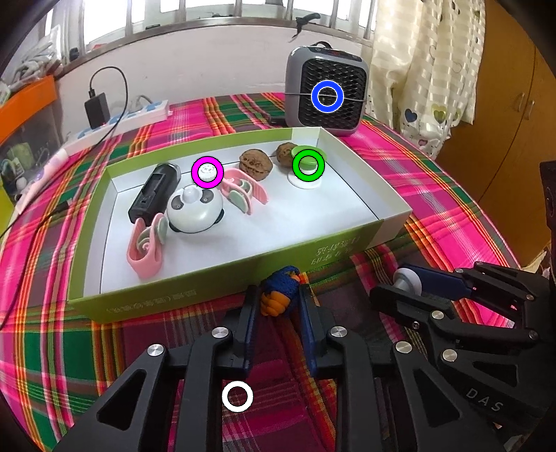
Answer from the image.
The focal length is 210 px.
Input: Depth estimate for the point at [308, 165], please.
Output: 18.6 centimeters
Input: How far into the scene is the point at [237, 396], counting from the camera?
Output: 9.0 centimeters
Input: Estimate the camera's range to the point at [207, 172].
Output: 17.4 centimeters
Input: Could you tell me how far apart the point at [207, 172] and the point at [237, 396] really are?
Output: 16.9 centimeters
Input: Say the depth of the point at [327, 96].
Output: 22.9 centimeters
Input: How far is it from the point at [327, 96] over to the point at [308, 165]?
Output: 13.0 centimeters
